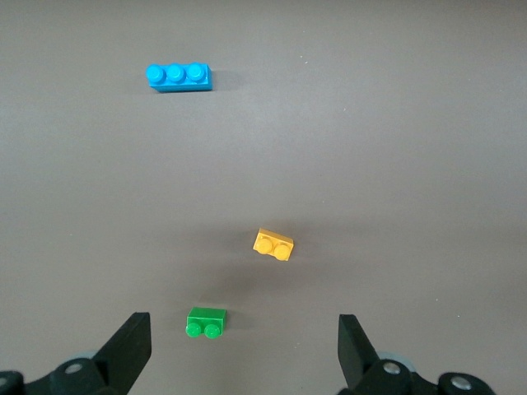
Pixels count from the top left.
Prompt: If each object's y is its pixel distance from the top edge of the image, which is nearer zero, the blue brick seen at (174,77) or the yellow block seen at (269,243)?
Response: the blue brick

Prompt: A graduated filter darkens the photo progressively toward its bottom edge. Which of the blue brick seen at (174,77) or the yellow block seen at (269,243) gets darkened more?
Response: the yellow block

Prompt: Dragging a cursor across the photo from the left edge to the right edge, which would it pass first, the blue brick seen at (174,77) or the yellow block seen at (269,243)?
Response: the blue brick

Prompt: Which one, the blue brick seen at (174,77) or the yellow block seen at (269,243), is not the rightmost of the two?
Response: the blue brick

